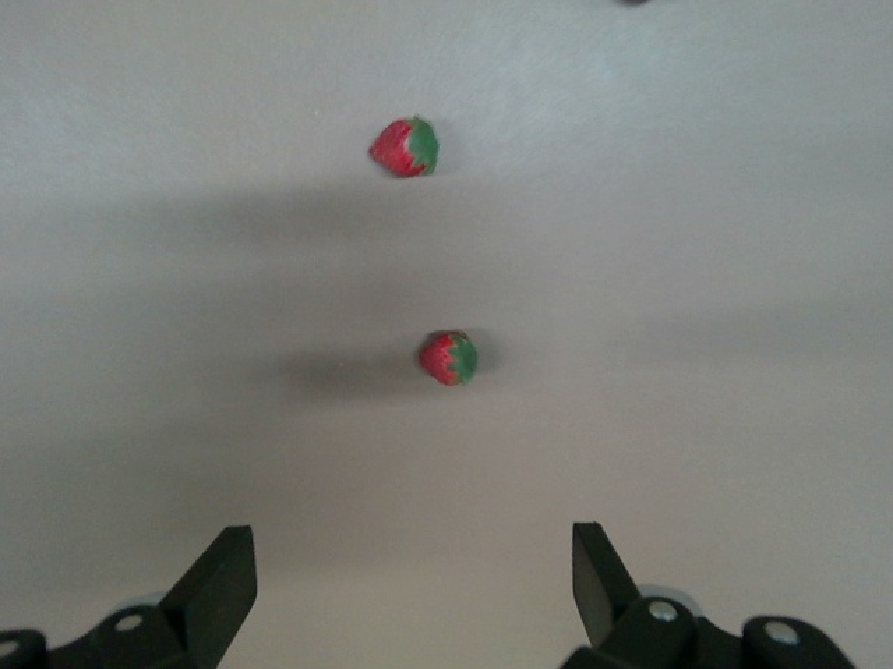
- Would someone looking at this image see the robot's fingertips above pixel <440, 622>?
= Yes.
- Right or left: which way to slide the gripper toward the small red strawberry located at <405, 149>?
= left
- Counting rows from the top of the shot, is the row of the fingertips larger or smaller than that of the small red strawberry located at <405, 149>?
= Larger.
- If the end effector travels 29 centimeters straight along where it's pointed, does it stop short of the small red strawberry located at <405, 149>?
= No.
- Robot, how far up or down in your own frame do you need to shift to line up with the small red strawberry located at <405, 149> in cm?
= up: 14.1
